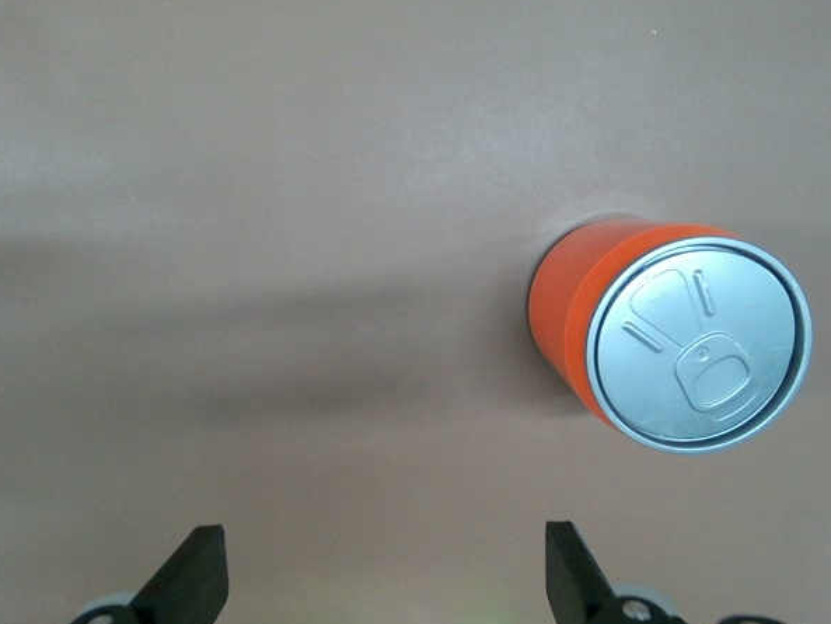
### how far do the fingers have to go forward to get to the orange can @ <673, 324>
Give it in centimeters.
23.5 centimeters

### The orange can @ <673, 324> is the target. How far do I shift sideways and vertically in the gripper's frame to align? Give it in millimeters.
196 millimeters to the right; 39 millimeters up

